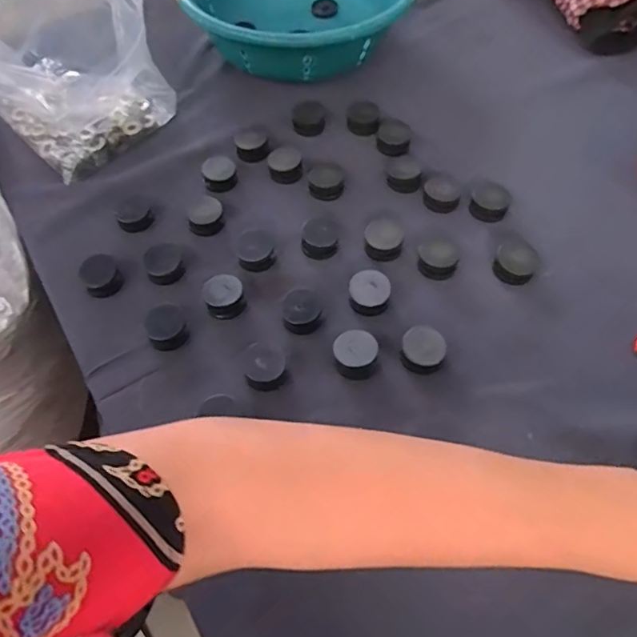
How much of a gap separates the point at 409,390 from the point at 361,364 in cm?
4.3

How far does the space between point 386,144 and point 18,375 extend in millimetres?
468

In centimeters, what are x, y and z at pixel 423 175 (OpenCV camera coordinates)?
(9.9, -13.6, 52.5)

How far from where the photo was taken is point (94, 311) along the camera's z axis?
0.453 metres

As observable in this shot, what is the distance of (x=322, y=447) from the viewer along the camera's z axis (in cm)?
27.9

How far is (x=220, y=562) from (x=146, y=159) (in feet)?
1.339

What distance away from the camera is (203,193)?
0.515m

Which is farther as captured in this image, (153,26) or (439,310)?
(153,26)

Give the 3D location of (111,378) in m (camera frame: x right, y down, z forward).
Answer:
(-0.162, 0.046, 0.423)

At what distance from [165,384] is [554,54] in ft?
1.814

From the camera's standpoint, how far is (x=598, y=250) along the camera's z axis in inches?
19.54

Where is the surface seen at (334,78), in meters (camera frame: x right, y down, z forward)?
(0.018, -0.271, 0.611)

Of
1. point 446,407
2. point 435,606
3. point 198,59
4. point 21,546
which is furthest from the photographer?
point 198,59

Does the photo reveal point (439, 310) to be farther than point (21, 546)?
Yes

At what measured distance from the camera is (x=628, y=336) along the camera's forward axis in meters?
0.447

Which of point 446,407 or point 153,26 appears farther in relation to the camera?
point 153,26

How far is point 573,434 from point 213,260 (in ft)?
1.017

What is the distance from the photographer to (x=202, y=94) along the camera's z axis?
0.614 metres

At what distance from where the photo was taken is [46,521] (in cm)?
20.2

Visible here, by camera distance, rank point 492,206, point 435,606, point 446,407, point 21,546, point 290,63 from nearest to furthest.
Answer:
point 21,546 < point 435,606 < point 446,407 < point 492,206 < point 290,63

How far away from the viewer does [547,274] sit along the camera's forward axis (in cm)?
48.2

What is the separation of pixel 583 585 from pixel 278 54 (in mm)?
519

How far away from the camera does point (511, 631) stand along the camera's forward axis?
34.1 cm
